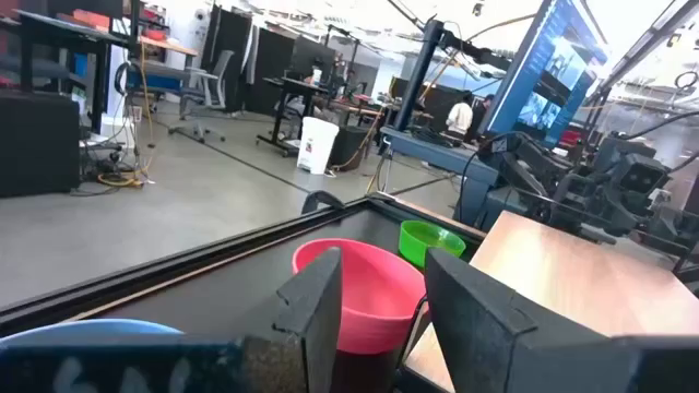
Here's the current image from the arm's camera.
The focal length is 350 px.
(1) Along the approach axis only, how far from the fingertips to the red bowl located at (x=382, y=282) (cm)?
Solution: 27.1 centimeters
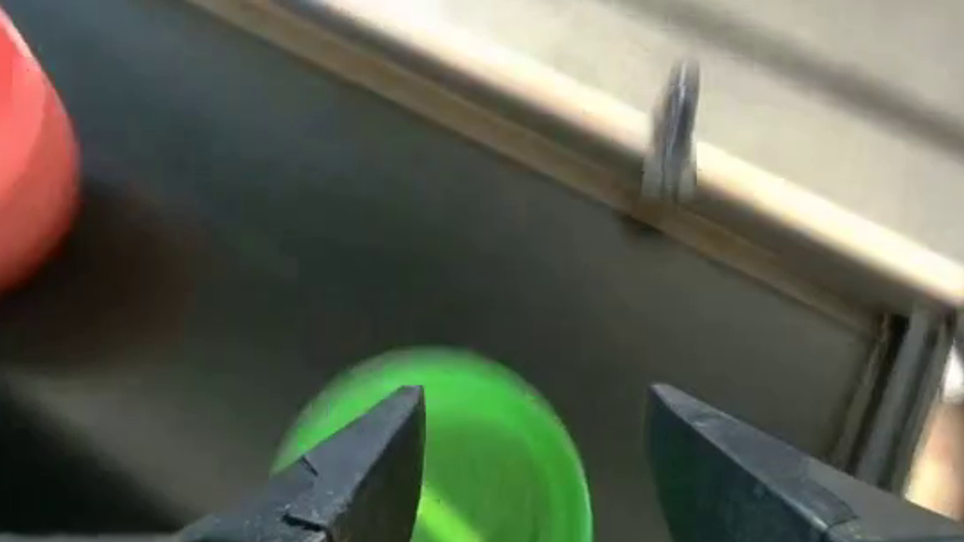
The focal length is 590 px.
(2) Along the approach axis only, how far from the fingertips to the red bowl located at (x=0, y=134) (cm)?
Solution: 15.4 centimeters
